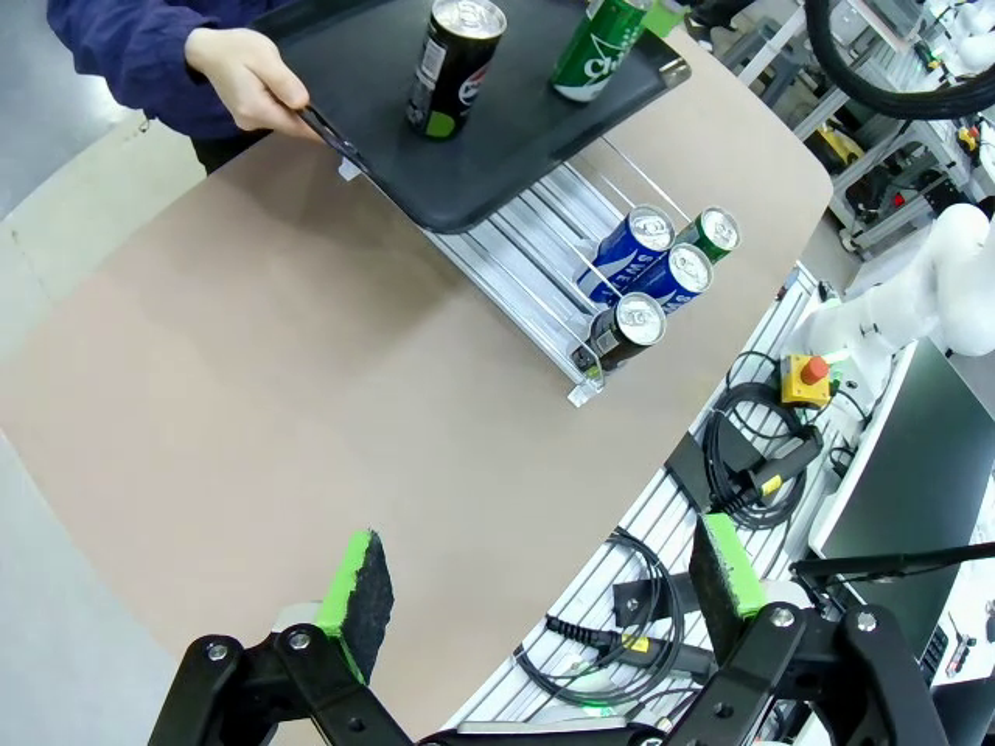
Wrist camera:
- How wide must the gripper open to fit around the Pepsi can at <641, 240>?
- 0.047 m.
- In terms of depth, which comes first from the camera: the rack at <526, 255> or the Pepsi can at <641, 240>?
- The Pepsi can.
